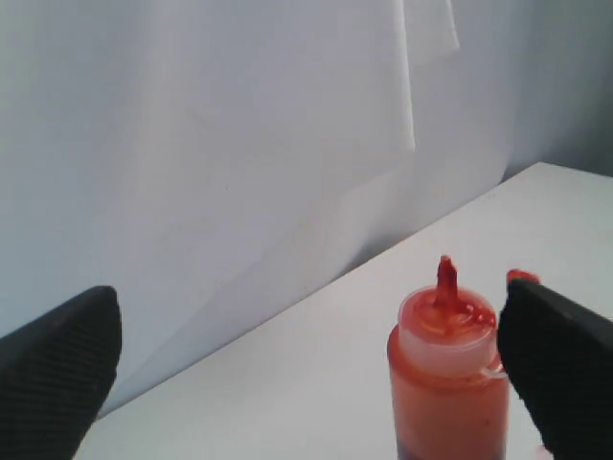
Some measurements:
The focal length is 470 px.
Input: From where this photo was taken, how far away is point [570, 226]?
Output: 628 mm.
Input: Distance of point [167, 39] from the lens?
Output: Roughly 374 mm from the viewpoint.
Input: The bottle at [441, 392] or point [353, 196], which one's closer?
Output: The bottle at [441, 392] sits closer.
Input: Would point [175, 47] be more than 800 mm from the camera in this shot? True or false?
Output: false
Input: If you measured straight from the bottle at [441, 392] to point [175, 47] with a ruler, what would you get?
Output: Straight line: 314 mm.
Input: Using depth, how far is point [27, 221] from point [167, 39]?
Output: Straight line: 173 mm.
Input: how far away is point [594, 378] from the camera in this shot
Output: It's about 79 mm away.
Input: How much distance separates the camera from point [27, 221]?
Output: The depth is 348 mm.
